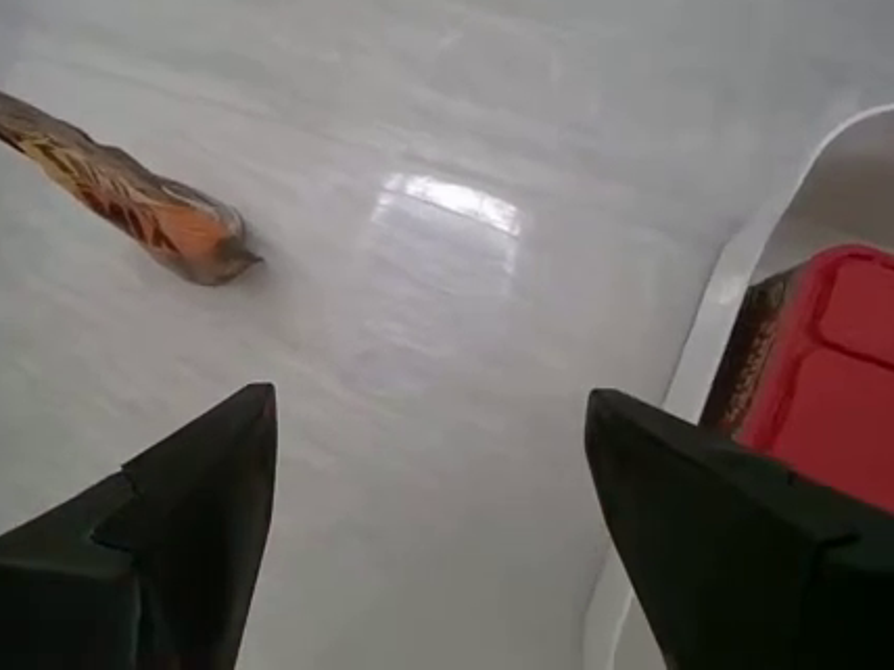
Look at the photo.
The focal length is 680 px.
(1) Is the packet at <113, 190> on the gripper's right or left side? Answer in JSON.
Solution: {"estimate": "left"}
(2) Lateral offset direction of the red box at <876, 355> relative to the TCP: left or right? Answer in JSON.
Solution: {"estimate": "right"}
(3) How far back from the lens is the packet at <113, 190>? In m, please. Answer in JSON.
Solution: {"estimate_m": 0.206}
(4) Tell me how to nudge the arm so it's aiming right at the white tray at <878, 186>. In m, please. Answer in JSON. Use signs: + is right and up.
Solution: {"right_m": 0.141, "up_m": 0.017}
(5) How deep is the white tray at <878, 186> relative to the fingertips, in the gripper's pointing direction? In m, please. Answer in JSON.
Solution: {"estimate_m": 0.104}
(6) Teleop check: in the wrist view, should I jog up or down to line up with the packet at <113, 190>, and how far? In m, please. Answer in JSON. Positive means up.
Solution: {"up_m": 0.014}
